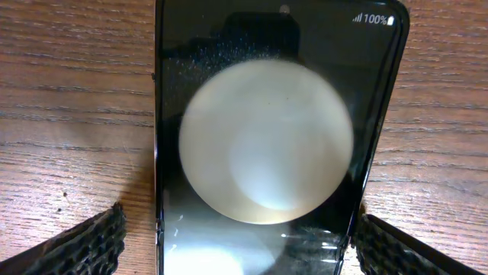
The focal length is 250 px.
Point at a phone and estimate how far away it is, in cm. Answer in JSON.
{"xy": [266, 144], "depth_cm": 8.0}
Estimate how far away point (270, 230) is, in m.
0.092
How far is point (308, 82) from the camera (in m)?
0.075
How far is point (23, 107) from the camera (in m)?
0.086
